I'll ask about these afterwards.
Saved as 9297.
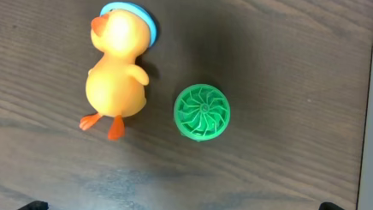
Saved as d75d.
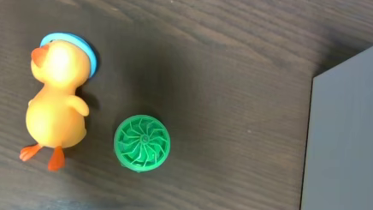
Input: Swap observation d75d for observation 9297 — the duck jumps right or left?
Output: right
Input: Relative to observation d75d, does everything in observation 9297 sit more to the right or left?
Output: right
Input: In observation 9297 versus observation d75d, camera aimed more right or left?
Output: left
